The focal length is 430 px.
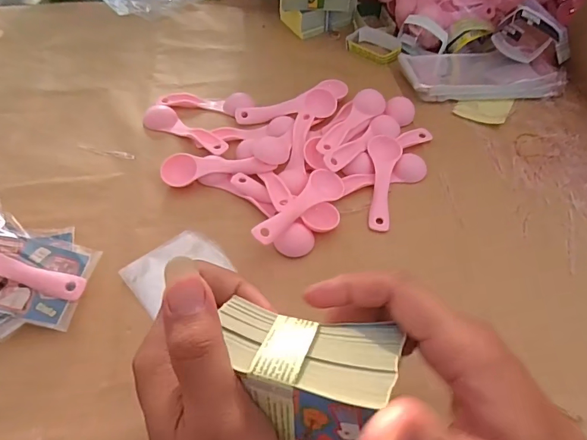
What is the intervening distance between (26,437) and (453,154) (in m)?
0.447

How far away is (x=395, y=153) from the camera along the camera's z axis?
1.459 feet

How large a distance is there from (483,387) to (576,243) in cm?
29.2

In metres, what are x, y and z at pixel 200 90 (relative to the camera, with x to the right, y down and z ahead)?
(-0.111, -0.155, 0.519)

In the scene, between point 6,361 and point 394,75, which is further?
point 394,75

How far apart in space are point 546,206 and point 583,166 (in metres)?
0.081

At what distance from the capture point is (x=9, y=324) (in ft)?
1.121

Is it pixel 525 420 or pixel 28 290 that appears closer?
pixel 525 420

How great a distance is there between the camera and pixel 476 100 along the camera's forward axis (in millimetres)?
503

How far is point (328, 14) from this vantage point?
59.9 cm

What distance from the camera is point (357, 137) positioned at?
0.453 meters

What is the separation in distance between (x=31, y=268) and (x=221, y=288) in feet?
0.719

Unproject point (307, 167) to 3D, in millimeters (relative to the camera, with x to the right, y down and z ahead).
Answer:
(15, -53, 439)

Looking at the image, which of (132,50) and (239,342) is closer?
(239,342)

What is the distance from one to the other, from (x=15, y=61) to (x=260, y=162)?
372 millimetres

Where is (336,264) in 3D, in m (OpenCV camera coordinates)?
(0.040, 0.040, 0.383)

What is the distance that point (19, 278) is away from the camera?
350mm

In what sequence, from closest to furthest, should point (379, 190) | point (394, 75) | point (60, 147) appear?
point (379, 190), point (60, 147), point (394, 75)

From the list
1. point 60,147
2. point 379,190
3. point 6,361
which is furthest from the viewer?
point 60,147

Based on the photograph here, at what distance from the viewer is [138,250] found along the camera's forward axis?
0.393 m

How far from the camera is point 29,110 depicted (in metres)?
0.500

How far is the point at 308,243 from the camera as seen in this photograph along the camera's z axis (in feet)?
1.284

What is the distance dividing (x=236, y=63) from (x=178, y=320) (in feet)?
1.479
